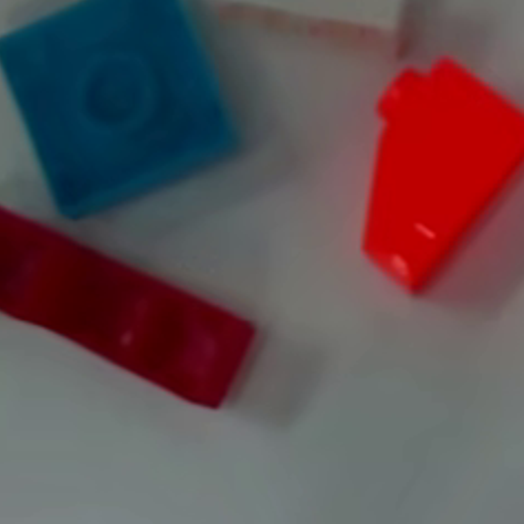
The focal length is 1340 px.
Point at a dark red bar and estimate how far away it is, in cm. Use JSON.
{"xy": [25, 268], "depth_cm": 21.9}
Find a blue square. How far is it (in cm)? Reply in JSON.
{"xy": [113, 85], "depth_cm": 21.8}
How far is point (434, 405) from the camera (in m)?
0.21
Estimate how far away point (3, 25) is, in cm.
23.2
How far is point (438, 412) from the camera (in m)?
0.21
